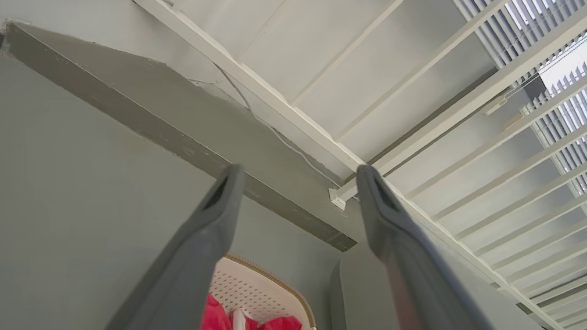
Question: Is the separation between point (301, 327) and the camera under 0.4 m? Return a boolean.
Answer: false

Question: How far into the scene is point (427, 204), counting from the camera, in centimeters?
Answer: about 122.3 cm

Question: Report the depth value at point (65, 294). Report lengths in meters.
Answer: about 0.425 m

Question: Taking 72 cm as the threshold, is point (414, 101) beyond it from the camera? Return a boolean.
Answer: true

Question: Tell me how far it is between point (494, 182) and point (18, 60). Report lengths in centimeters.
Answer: about 146.0 cm

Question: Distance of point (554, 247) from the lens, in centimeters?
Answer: about 129.7 cm

